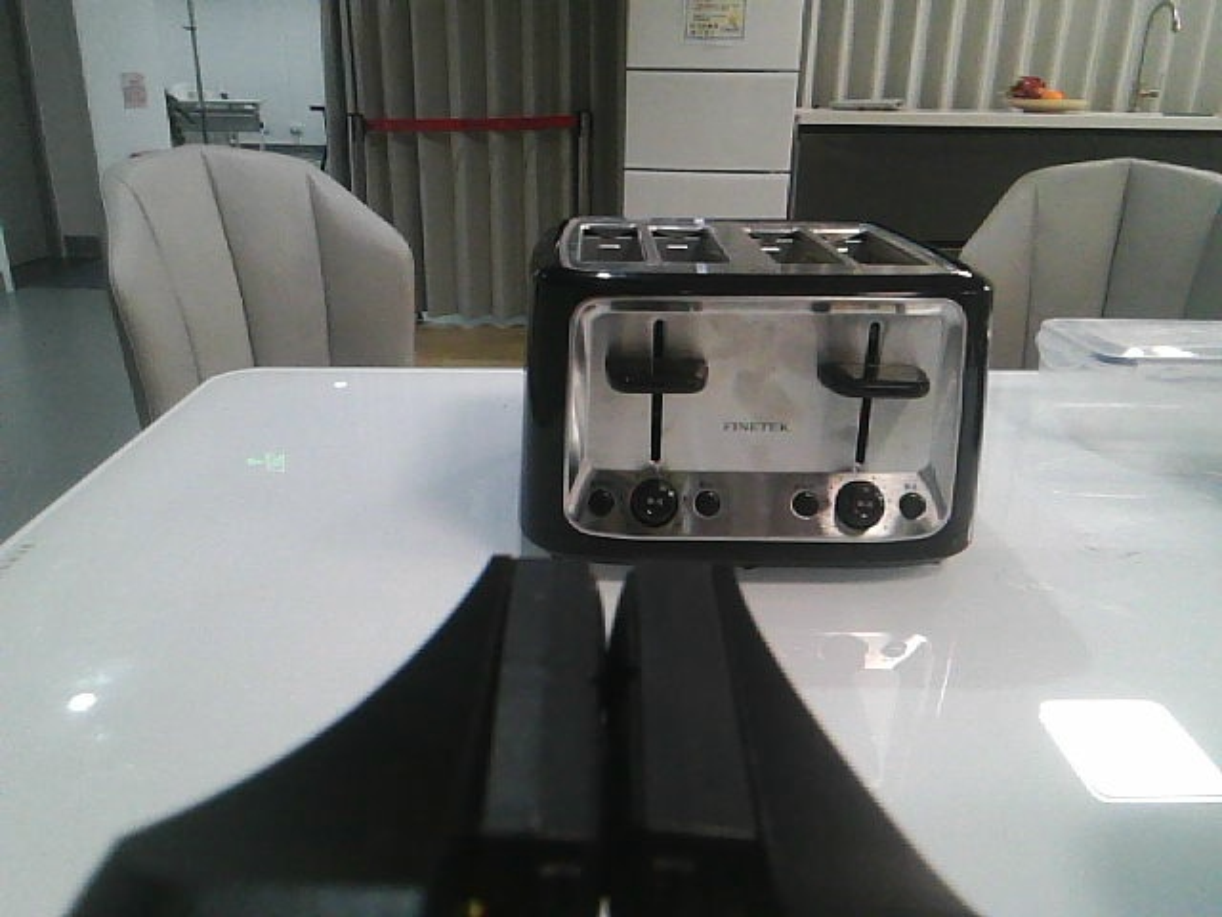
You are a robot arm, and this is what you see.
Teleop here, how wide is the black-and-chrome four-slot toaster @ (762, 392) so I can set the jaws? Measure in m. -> Something like 0.253 meters.
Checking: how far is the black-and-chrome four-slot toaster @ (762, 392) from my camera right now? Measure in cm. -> It's roughly 51.5 centimeters from the lens.
